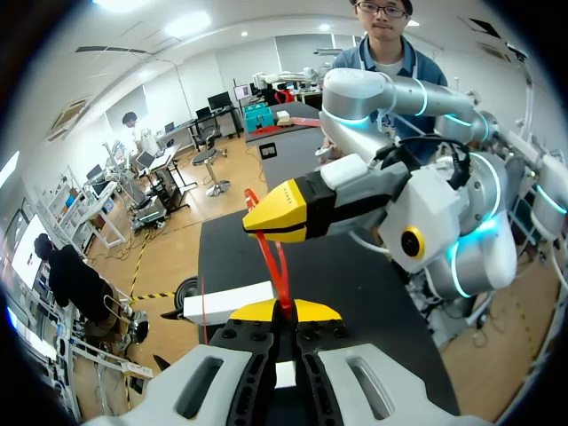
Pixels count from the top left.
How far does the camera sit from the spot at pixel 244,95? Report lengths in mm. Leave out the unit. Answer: 3686
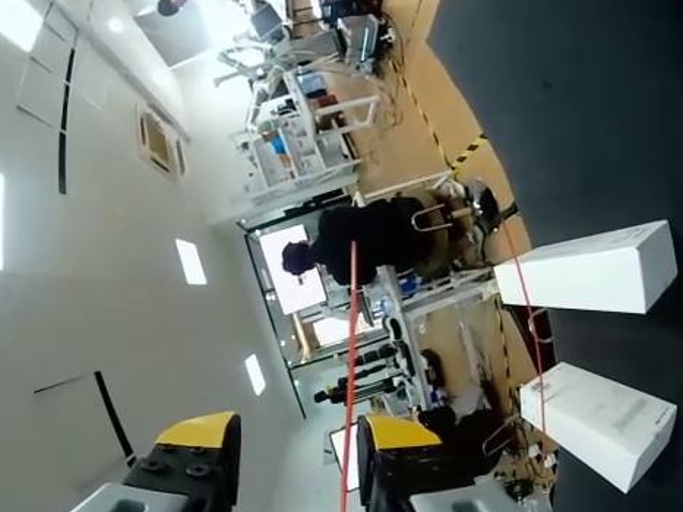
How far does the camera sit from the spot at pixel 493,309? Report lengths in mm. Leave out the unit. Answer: 2065
